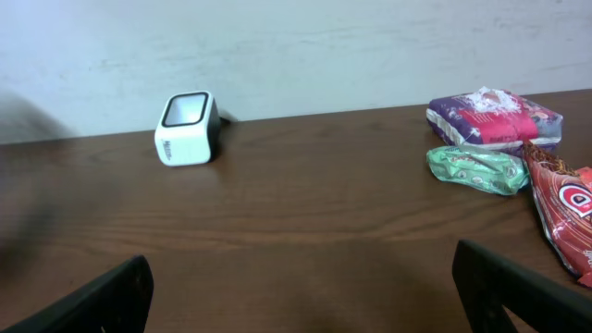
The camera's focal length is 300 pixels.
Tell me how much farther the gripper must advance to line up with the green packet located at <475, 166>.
~25.1 centimeters.
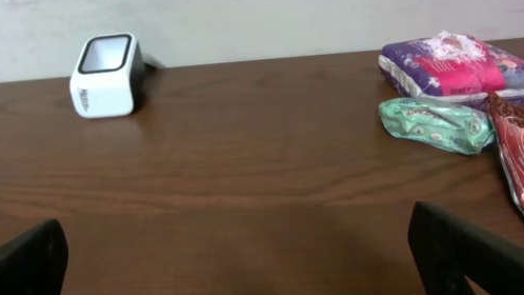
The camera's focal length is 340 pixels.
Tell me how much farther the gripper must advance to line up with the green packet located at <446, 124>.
~24.4 centimeters.
